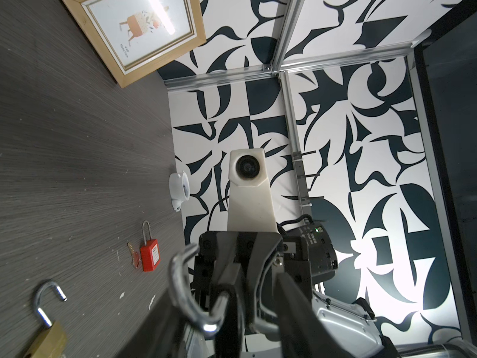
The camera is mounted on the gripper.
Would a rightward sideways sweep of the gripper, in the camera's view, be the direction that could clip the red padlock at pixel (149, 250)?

no

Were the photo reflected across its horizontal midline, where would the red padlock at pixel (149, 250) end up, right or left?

left

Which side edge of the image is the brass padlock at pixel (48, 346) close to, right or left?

left

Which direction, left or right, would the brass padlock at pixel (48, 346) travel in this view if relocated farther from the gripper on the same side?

left

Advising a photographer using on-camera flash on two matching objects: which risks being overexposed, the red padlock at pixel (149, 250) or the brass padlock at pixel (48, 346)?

the brass padlock

